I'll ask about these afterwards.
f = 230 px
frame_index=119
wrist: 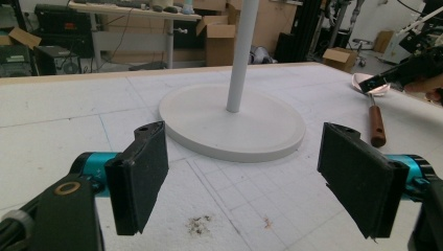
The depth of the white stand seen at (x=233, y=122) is 304 mm.
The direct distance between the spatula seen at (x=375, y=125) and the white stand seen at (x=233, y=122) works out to 223 mm.
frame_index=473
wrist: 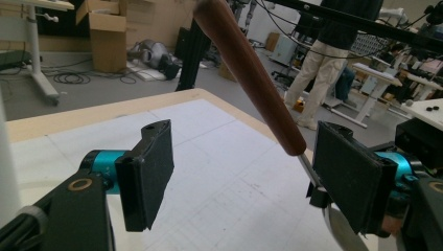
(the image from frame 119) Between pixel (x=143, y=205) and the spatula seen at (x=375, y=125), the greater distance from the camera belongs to the spatula seen at (x=375, y=125).
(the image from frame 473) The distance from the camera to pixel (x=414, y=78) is 4373 mm.
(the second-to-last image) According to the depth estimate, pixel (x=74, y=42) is 2407 mm from the camera.
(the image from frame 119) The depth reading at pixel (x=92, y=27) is 1702 mm.
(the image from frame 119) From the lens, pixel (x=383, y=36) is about 4251 mm away.
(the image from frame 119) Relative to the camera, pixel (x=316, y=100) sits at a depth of 450 mm.
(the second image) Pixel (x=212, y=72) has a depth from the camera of 3164 mm.
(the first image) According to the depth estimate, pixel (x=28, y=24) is 2441 mm from the camera.
